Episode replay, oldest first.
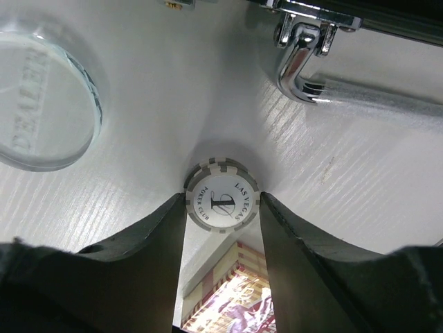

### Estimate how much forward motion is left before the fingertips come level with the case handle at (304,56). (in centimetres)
Looks like 1.3 centimeters.

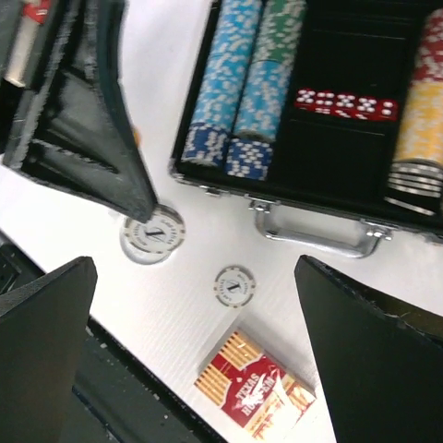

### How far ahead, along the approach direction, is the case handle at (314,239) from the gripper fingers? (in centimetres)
Roughly 12.2 centimeters.

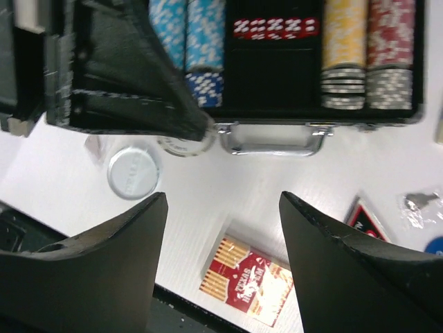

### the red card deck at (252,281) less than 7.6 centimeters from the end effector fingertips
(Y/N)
N

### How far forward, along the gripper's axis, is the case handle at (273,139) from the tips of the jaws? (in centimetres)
I'd say 14.1 centimeters.

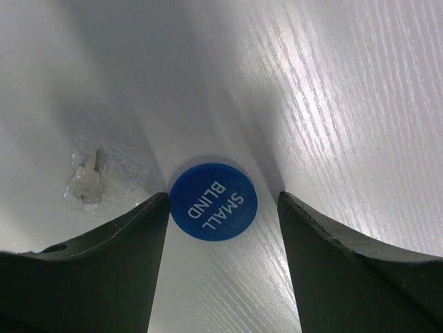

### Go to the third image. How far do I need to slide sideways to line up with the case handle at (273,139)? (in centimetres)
Roughly 5.8 centimeters right for the case handle at (273,139).

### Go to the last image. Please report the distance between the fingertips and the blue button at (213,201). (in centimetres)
0.5 centimeters in a straight line.

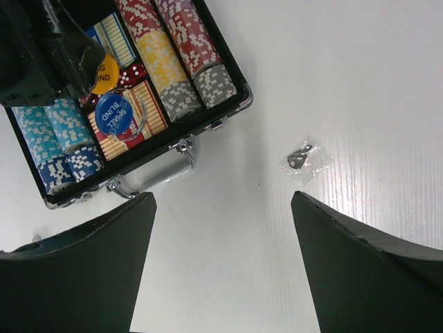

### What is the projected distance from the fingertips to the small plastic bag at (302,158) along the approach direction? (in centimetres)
About 12.6 centimeters.

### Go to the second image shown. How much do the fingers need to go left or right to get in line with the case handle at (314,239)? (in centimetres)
11.2 centimeters right, more or less.

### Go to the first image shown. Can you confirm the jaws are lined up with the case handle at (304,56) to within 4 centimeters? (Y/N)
N

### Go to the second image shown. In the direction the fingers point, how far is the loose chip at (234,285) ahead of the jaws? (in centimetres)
The loose chip at (234,285): 9.7 centimeters.

